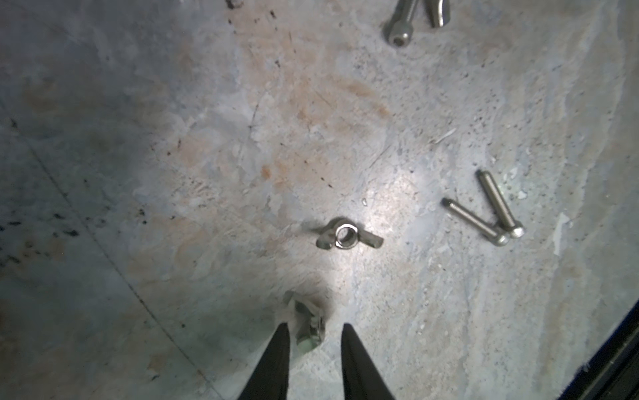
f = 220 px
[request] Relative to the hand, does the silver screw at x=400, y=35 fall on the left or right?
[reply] Hmm, right.
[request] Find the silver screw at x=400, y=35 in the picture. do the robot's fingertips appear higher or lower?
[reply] The robot's fingertips are lower in the picture.
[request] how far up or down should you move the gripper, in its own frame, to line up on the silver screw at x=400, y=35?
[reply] It's 103 millimeters up.
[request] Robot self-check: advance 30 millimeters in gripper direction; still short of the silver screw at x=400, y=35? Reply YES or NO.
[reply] YES.
